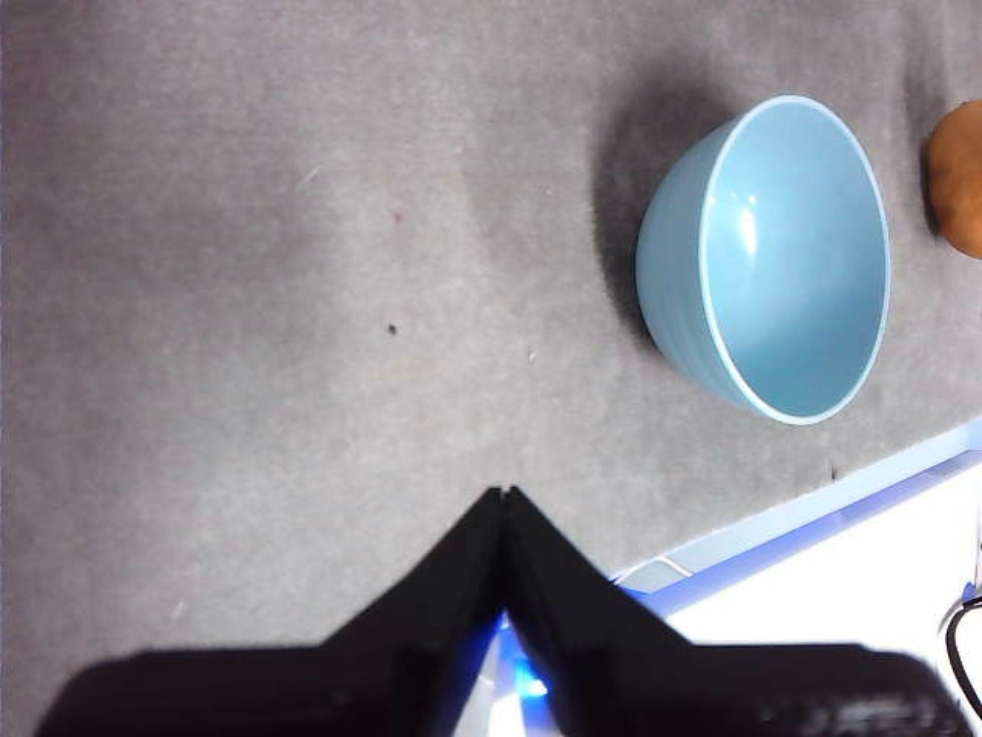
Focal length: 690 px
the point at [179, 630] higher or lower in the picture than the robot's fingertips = lower
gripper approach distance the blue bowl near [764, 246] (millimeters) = 217
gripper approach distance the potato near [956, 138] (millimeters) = 320
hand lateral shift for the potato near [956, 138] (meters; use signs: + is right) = +0.262
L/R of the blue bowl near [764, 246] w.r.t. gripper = right
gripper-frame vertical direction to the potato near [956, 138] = up
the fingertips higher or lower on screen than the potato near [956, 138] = lower
